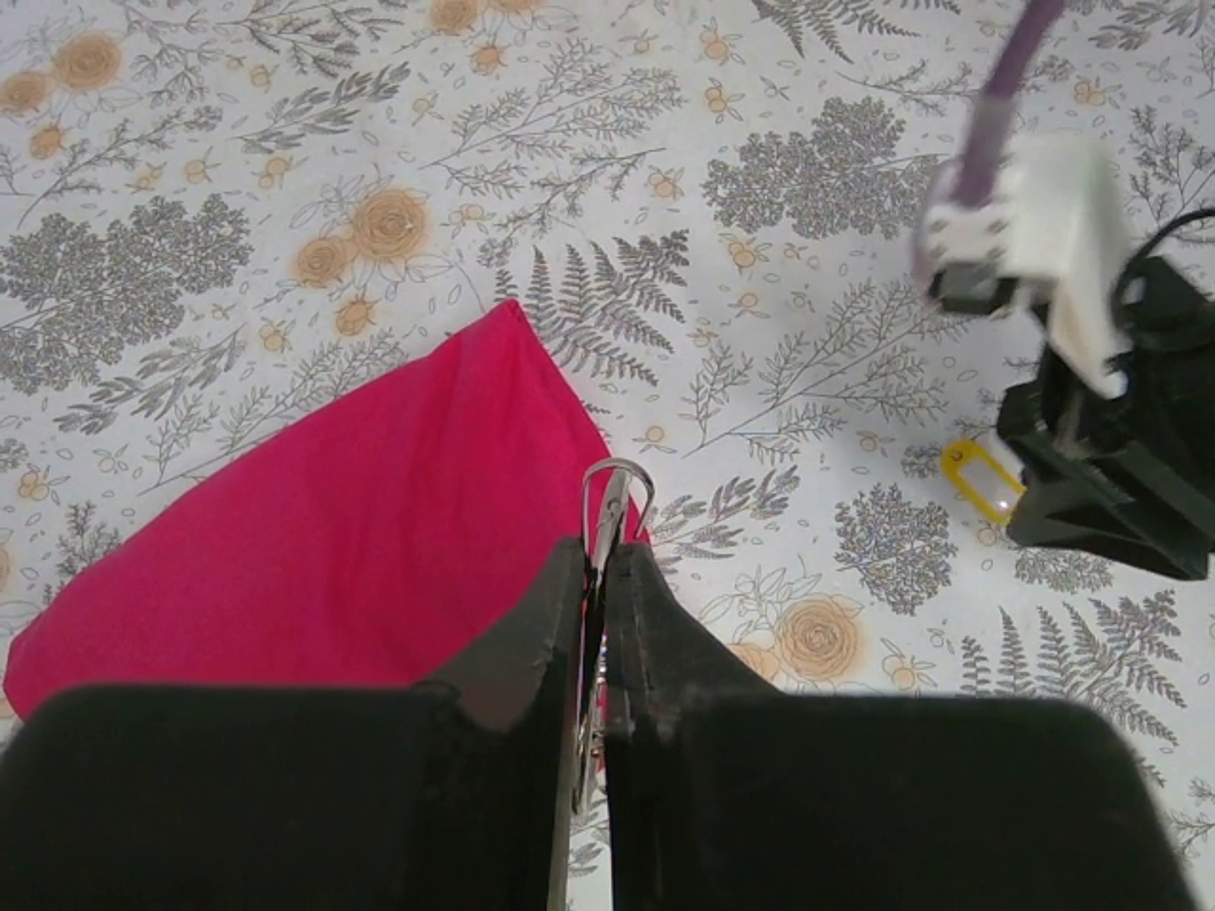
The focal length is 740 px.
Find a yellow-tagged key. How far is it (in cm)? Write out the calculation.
Pixel: (993, 492)
Edge pixels: (965, 495), (998, 461)
Apparent span = √((998 - 965)² + (495 - 461)²) = 47 px
Physical span ≈ 2.4 cm
Distance from the camera = focal length × physical span / apparent span = 740 × 2.4 / 47 = 37.8 cm
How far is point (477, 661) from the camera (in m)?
0.085
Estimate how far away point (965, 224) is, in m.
0.201
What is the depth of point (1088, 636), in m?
0.347
